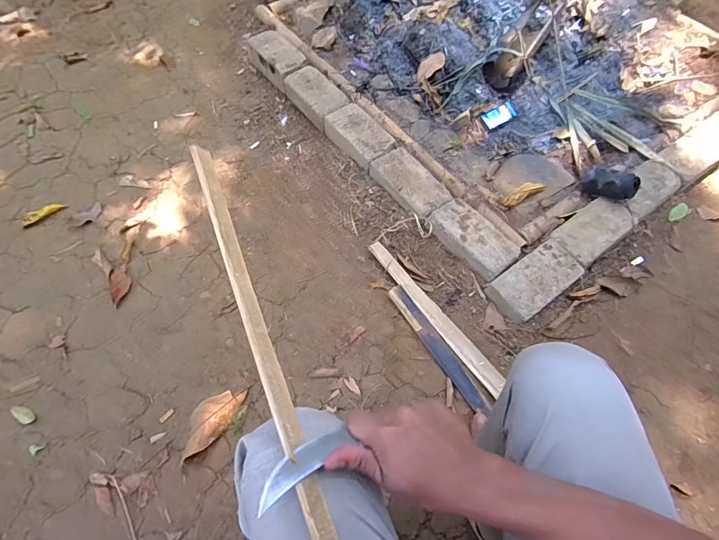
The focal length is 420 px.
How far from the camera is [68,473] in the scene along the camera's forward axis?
2.586 ft

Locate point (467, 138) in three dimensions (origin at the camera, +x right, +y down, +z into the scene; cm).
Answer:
(31.8, -38.6, 122.4)

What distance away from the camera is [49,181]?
1153 millimetres

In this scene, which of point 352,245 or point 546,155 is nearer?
point 352,245

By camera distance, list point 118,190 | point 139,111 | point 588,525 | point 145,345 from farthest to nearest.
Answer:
1. point 139,111
2. point 118,190
3. point 145,345
4. point 588,525

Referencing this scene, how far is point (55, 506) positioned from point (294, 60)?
1230 mm

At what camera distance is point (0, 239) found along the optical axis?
106.1 centimetres

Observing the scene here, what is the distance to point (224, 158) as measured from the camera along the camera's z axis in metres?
1.17

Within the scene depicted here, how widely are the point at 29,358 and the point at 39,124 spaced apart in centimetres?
76.2

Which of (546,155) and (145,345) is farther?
(546,155)

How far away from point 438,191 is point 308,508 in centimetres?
82.0

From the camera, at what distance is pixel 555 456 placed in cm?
39.4

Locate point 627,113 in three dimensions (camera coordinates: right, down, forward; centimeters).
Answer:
(79.1, -46.1, 122.8)

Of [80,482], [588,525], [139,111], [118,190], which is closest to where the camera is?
[588,525]

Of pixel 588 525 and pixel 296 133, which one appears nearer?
pixel 588 525

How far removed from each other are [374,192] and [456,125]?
1.194 feet

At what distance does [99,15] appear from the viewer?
5.191 feet

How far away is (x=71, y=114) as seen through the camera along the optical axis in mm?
1272

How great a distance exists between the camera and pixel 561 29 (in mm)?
1430

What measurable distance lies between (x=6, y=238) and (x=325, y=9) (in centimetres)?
119.3

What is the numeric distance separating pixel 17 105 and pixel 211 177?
1.28 meters

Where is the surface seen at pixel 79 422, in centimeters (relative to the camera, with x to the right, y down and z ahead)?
(-56.0, 30.6, 83.4)

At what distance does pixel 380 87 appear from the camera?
4.118 ft
